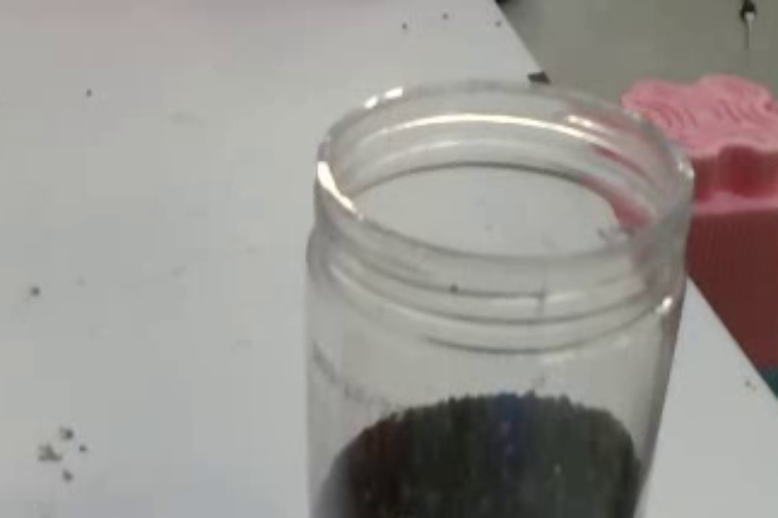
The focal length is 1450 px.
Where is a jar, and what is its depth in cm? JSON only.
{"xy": [499, 220], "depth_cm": 26.2}
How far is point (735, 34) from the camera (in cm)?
203.7
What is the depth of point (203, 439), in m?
0.46
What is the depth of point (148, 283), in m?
0.53
